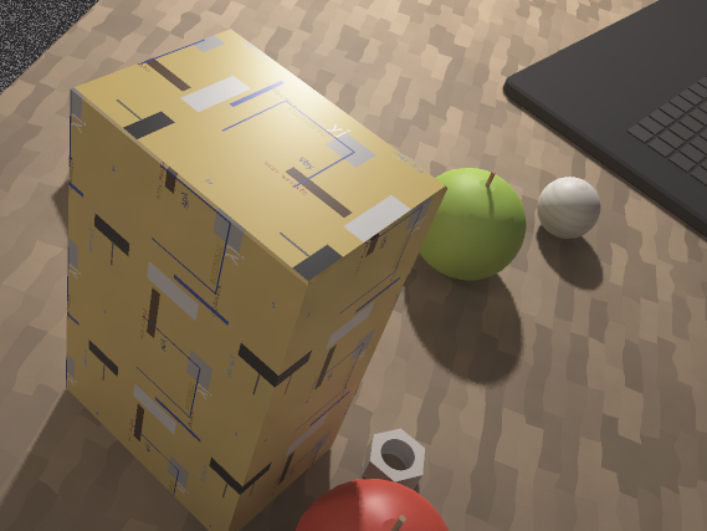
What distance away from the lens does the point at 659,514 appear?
1.403 feet

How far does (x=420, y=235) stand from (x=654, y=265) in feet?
1.053

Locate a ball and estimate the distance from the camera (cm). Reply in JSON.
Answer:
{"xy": [568, 208], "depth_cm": 53.1}

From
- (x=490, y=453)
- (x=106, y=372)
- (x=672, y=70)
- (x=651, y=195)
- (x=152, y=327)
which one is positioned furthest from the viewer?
(x=672, y=70)

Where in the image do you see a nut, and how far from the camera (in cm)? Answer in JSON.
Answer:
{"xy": [399, 449], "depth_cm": 40.7}

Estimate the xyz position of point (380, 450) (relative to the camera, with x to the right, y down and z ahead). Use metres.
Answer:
(0.013, 0.087, 0.394)

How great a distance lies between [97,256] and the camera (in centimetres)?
31.1

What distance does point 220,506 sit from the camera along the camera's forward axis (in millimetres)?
342

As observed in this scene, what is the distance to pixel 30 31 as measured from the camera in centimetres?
156.3

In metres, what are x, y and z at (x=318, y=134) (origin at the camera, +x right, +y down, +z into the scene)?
(-0.012, -0.044, 0.287)

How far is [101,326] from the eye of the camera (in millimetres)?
336

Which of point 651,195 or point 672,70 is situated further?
point 672,70

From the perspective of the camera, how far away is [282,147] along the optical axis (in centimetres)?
27.7

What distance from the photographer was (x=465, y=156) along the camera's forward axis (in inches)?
23.40

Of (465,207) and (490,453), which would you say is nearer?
(490,453)

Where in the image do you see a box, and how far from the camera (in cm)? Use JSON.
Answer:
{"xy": [229, 267], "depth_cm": 26.0}

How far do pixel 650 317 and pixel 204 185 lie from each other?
14.22 inches

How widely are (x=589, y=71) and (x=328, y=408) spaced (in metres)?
0.458

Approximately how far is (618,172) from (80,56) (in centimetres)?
38.8

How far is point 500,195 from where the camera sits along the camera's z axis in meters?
0.473
